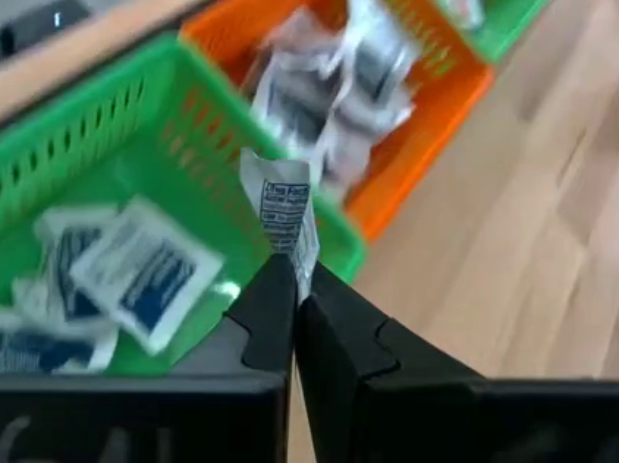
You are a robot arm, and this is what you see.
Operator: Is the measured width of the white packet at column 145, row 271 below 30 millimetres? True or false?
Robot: False.
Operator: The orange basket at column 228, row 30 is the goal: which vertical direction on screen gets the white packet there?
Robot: up
